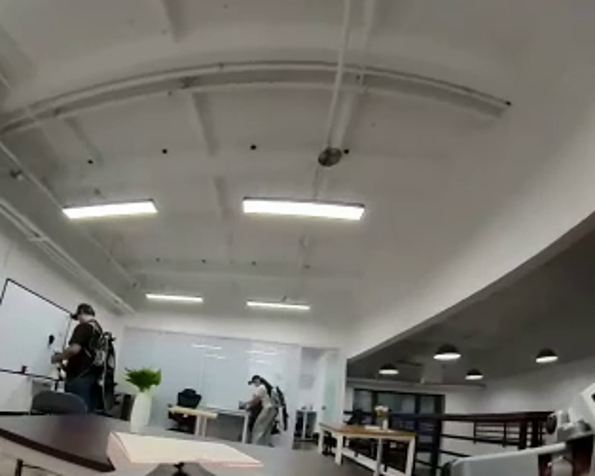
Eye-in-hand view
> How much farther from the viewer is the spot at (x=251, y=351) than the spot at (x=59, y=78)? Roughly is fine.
3.7 metres
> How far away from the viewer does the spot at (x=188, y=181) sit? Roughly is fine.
3.9 metres
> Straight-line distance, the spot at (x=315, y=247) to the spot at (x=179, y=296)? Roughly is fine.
2.9 metres
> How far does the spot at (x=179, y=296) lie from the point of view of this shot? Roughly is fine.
5.6 metres
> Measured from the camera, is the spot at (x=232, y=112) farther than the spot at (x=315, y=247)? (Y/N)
N
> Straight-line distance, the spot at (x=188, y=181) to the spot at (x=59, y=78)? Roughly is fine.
2.1 metres
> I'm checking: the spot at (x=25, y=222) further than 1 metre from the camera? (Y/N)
Y
